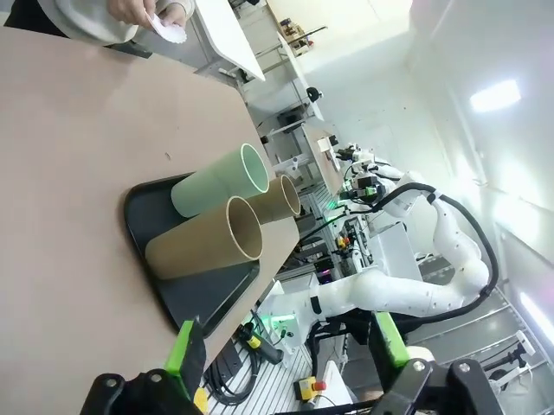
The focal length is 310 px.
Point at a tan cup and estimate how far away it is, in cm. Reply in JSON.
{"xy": [222, 238], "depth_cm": 36.5}
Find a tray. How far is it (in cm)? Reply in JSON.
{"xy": [206, 296], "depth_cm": 52.4}
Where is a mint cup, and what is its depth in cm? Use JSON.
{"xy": [239, 173], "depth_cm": 46.5}
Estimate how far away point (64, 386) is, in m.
0.24
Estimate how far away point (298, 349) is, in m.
1.08
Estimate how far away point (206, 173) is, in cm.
49.4
